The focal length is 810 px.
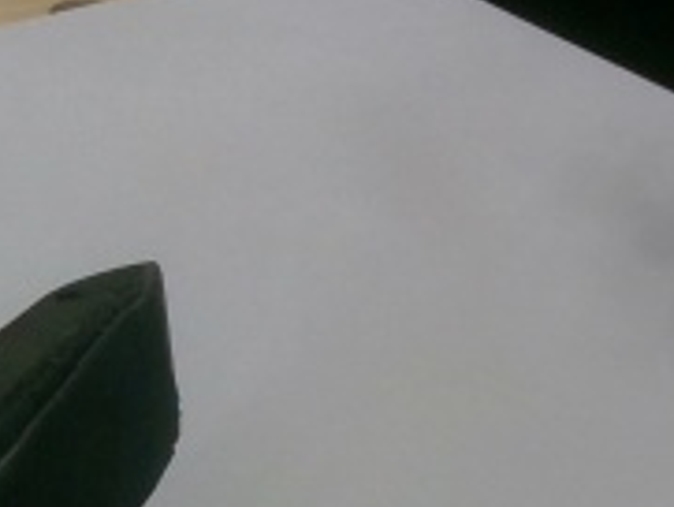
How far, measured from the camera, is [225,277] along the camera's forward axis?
0.35 meters

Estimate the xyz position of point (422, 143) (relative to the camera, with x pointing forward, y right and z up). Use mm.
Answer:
(460, 50, 63)

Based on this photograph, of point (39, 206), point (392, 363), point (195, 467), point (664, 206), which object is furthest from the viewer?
point (664, 206)

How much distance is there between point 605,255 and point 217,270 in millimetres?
197

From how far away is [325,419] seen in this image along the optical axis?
0.30 metres

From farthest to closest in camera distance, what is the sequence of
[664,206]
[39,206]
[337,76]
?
[337,76] → [664,206] → [39,206]

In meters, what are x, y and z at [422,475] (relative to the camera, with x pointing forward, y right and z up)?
(0.293, 0.032, -0.080)

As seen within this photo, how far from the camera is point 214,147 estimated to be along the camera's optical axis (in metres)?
0.42

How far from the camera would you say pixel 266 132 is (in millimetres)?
442

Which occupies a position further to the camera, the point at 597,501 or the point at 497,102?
the point at 497,102

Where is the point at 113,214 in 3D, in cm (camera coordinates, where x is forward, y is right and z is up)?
(37.2, -9.6, 1.7)

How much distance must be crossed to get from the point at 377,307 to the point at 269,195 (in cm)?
8.5

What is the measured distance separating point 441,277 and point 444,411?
78 millimetres

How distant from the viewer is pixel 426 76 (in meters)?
0.52

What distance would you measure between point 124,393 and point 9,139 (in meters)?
0.35

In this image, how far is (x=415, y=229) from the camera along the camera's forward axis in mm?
398

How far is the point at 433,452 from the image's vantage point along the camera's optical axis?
0.987 ft

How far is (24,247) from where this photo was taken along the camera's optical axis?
348 mm

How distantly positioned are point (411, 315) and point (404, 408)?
5.2 centimetres

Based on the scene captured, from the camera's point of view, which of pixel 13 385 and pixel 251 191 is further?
pixel 251 191

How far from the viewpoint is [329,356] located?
32.9cm

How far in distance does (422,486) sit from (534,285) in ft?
0.43
